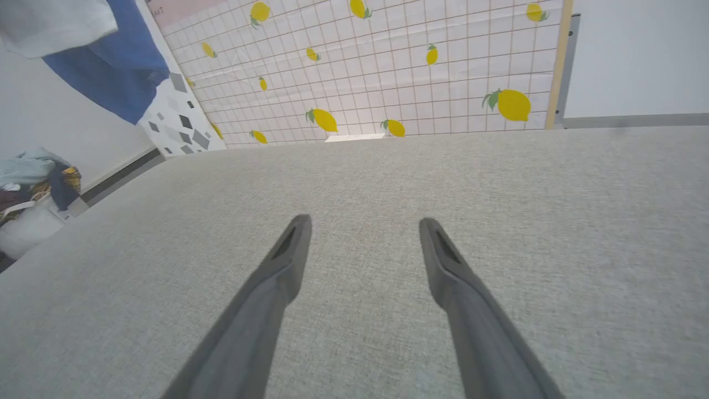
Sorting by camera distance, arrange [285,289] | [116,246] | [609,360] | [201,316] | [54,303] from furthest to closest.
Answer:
[116,246], [54,303], [201,316], [609,360], [285,289]

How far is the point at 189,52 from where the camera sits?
1.013m

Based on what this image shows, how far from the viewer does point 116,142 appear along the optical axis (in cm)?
167.0

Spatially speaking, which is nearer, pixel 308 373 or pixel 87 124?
pixel 308 373

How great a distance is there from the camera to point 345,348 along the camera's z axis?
0.157 metres

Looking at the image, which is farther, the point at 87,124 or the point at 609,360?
the point at 87,124

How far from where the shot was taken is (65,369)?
0.195 m

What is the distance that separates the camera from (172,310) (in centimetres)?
21.1

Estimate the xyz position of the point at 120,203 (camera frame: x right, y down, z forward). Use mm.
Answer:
(-365, 10, 417)

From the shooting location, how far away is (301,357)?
0.159 metres

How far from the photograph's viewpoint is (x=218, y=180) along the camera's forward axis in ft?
1.257

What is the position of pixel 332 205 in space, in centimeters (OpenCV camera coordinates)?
(-2.1, 0.8, 26.6)

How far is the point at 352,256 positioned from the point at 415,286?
0.053 meters

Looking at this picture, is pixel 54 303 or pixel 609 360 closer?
pixel 609 360

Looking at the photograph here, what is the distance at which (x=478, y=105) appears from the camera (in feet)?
2.499

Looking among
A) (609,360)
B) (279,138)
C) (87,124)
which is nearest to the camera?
(609,360)

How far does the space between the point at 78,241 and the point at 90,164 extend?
172.6 centimetres

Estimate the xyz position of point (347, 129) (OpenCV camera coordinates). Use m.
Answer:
(-0.027, -0.240, 0.975)

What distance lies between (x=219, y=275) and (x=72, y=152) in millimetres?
1970

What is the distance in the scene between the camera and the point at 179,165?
1.642ft

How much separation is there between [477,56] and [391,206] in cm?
64.1

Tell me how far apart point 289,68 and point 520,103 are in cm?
70.5
